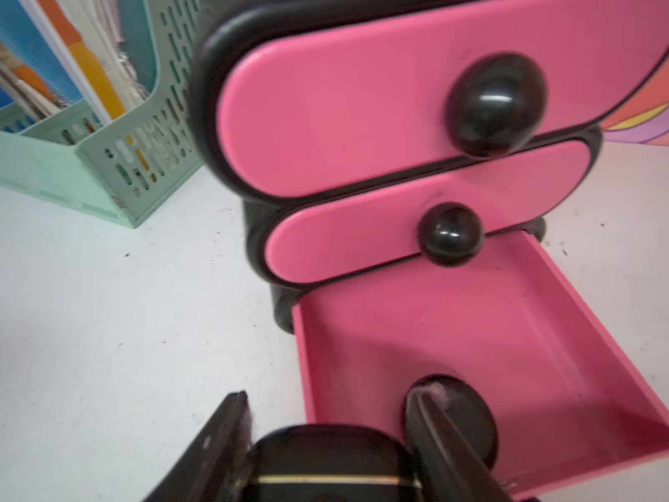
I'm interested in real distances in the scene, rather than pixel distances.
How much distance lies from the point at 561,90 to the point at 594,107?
0.025 meters

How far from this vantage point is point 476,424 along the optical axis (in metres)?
0.151

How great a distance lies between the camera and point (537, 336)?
194mm

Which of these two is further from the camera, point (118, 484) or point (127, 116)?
point (127, 116)

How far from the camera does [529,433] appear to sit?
163 mm

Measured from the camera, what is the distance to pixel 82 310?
9.38 inches

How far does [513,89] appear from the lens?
89mm

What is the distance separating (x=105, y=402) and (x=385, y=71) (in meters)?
0.251

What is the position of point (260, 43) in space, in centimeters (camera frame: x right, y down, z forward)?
(-2.1, -5.5, 8.0)

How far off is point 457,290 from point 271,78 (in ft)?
0.632

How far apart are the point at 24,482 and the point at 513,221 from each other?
328mm

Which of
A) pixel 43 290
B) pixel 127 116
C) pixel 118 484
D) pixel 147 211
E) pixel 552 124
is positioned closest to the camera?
pixel 552 124

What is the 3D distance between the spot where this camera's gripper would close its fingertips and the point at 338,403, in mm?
92

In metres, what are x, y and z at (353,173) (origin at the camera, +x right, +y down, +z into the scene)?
(0.008, -0.029, 0.115)

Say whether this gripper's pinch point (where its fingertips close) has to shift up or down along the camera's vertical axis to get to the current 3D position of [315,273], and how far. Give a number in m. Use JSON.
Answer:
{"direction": "up", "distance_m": 0.039}

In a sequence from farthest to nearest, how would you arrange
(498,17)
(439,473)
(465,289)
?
(465,289) → (498,17) → (439,473)

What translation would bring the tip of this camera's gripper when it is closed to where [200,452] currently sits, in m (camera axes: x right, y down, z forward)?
(-0.033, -0.005, -0.027)

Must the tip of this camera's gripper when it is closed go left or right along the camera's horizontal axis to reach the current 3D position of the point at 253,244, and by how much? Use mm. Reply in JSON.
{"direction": "left", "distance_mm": 38}

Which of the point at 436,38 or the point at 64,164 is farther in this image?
the point at 64,164

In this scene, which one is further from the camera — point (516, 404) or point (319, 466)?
point (516, 404)

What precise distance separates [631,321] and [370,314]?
19.0 cm

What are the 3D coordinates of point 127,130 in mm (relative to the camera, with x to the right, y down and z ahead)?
(-210, -114, 285)

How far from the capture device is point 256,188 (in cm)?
10.7

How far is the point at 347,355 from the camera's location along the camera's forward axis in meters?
0.196

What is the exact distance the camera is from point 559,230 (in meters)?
0.261

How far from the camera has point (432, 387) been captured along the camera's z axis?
16.5cm

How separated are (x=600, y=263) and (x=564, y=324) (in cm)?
9.8
